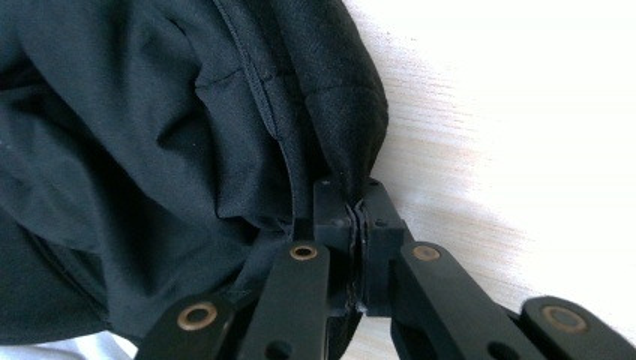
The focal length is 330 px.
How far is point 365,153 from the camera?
0.317 ft

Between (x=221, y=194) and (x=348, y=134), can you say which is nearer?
(x=348, y=134)

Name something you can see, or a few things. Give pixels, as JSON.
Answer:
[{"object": "hat", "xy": [150, 135]}]

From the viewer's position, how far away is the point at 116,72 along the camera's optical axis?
129 millimetres

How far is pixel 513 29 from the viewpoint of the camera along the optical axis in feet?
0.383

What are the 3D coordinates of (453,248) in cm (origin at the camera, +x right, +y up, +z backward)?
(5.9, -3.0, -14.2)

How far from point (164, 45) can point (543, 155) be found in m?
0.150

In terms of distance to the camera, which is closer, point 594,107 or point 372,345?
point 594,107

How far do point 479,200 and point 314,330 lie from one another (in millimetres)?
107

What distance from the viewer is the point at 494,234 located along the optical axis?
0.134 meters

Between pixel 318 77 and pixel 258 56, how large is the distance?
0.060 feet

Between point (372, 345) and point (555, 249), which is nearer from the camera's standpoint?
point (555, 249)

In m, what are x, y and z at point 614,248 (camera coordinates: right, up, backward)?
(0.110, -0.025, -0.120)

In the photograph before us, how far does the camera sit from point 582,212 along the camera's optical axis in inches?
4.76

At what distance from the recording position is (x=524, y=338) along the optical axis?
0.049 meters

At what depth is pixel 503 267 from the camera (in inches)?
5.34

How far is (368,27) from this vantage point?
0.135 m

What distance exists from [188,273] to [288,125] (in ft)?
0.362
